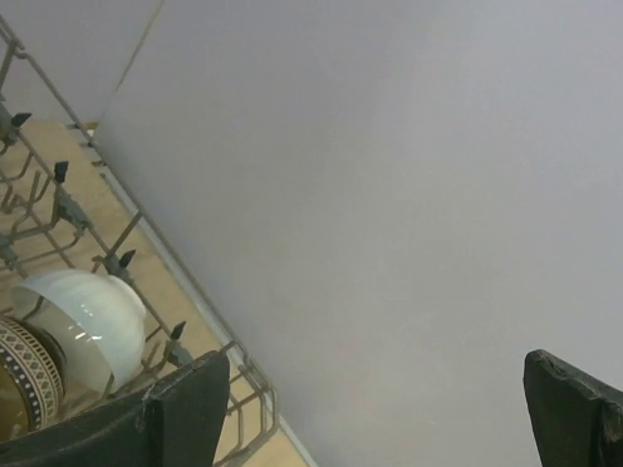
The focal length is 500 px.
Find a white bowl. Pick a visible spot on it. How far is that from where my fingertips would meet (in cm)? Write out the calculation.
Where the fingertips would meet: pixel (376, 359), depth ≈ 15.0 cm
White bowl: pixel (91, 311), depth ≈ 39.0 cm
Ahead = object depth − fingertip depth = 39.0 − 15.0 = 24.0 cm
Right of the fingertips ≈ -22.9 cm
Down from the fingertips ≈ -1.2 cm
Total distance = √(ahead² + right² + down²) = √(24.0² + (-22.9)² + (-1.2)²) = 33.2 cm
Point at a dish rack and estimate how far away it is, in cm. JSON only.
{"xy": [38, 219], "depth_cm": 52.9}
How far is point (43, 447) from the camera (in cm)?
7.6
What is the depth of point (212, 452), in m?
0.13
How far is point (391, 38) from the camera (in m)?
0.45
